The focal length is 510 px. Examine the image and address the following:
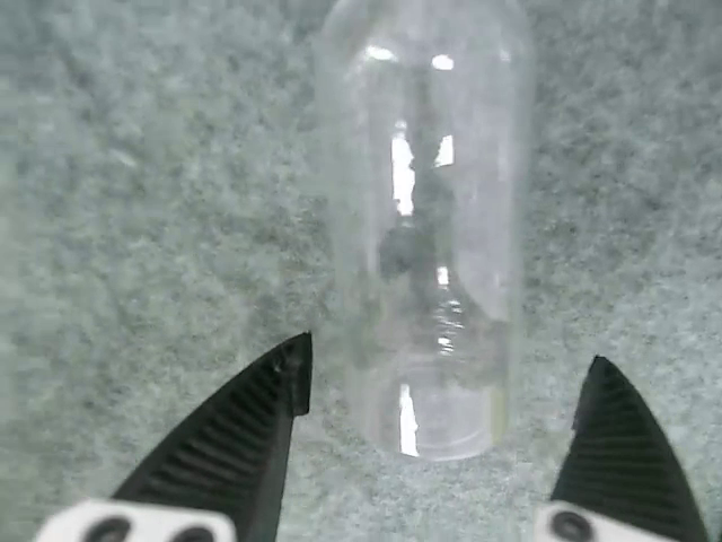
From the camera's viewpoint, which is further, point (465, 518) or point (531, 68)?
point (465, 518)

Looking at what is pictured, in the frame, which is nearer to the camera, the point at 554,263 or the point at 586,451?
the point at 586,451

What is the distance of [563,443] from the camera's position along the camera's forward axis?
0.531 feet

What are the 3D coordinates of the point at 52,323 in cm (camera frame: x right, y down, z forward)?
(-8.9, 1.4, 14.3)

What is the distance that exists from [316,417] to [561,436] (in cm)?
7.7

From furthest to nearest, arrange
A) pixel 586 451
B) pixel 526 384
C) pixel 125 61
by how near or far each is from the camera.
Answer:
1. pixel 526 384
2. pixel 125 61
3. pixel 586 451

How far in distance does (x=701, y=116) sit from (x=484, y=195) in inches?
2.15

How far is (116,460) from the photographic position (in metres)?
0.16

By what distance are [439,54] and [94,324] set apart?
0.12 meters

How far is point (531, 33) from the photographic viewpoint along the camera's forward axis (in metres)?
0.12

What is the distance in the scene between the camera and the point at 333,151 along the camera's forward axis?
126mm

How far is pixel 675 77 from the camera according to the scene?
12.0 centimetres

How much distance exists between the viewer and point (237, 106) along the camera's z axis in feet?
0.40

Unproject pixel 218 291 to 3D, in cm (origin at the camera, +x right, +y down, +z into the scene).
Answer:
(-4.2, 0.5, 14.0)

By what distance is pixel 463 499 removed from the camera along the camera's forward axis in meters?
0.17

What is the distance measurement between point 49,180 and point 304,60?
0.231 ft

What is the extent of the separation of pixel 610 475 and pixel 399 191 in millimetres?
78

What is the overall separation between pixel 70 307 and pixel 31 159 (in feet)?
0.13

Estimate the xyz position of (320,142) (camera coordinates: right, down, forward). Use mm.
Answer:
(-12, -32, 125)

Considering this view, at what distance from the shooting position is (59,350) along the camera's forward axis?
0.15 metres

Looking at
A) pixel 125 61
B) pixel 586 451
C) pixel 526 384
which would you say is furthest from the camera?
pixel 526 384

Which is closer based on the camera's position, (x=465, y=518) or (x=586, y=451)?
(x=586, y=451)

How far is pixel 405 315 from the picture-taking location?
0.14 meters
